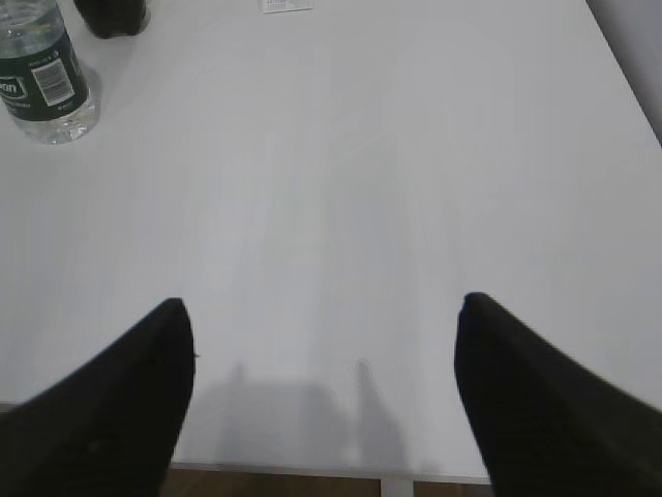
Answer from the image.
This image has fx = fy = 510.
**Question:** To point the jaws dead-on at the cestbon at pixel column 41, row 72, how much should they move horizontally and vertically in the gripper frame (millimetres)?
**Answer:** Left 174 mm / up 30 mm

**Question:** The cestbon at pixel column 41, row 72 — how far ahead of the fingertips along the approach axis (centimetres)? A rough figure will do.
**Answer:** 24 cm

